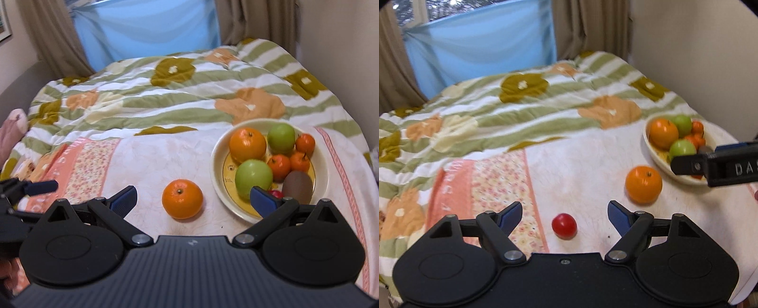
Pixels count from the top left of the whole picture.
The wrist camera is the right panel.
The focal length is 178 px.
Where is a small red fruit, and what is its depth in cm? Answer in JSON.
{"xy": [564, 225], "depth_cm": 21.3}
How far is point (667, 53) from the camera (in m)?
0.877
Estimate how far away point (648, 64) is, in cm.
108.8
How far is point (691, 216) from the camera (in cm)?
22.5
